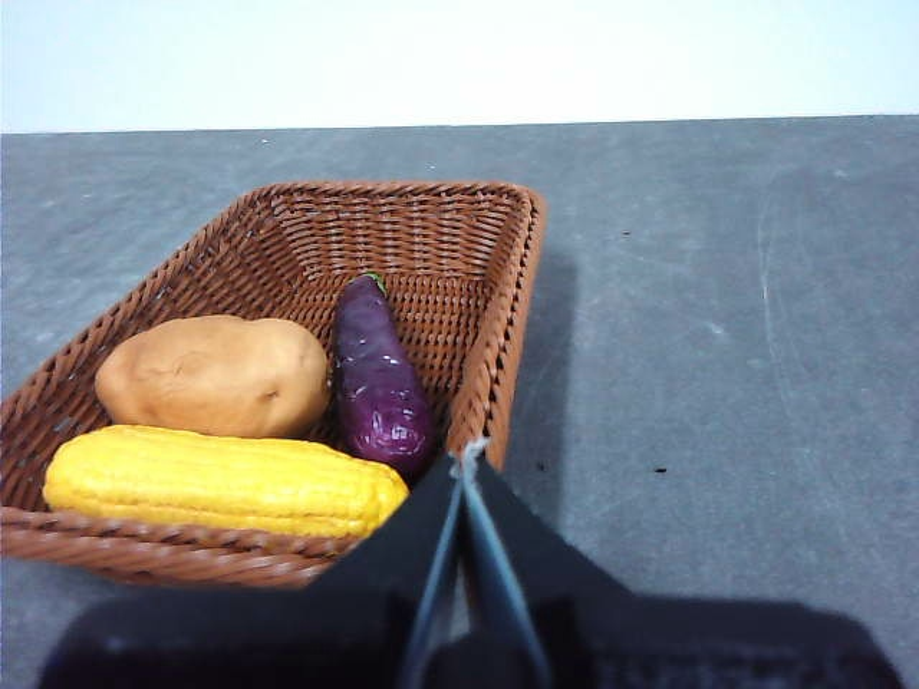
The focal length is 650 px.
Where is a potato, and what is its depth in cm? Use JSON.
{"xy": [208, 373], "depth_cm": 24.9}
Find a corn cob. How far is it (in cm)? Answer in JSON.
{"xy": [129, 472], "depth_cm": 22.5}
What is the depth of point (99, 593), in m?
0.250
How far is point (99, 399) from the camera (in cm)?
27.3
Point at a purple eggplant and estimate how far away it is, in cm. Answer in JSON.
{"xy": [384, 409], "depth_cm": 25.1}
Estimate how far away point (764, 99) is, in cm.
67.5
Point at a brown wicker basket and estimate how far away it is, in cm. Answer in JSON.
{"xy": [454, 244], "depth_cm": 40.9}
